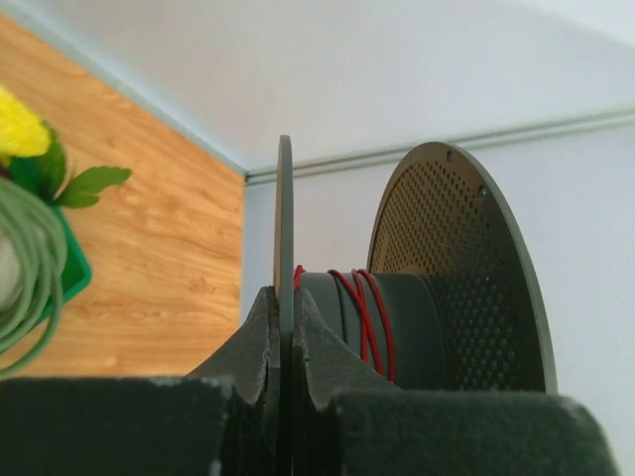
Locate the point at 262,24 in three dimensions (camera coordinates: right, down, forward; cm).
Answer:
(-7.5, -28.9, 57.7)

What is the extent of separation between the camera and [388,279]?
17.5cm

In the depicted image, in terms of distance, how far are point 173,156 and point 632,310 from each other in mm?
845

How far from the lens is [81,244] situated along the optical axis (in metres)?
0.564

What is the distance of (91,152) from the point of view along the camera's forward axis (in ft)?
1.950

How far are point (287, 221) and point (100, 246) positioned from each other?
0.562 metres

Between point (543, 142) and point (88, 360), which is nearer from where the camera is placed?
point (88, 360)

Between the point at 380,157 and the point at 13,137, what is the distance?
723 millimetres

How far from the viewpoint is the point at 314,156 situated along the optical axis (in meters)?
0.987

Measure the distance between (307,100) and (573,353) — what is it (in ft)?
2.117

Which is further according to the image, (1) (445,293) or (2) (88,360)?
(2) (88,360)

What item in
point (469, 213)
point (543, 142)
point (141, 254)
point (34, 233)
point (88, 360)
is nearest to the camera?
point (469, 213)

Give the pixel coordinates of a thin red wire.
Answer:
(365,319)

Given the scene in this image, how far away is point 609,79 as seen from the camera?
0.739 m

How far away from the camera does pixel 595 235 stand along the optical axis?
0.801 m

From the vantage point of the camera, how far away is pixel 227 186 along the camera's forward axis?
940 millimetres

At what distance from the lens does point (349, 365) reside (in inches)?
3.23

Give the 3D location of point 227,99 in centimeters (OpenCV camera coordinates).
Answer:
(-15.9, -24.3, 74.7)
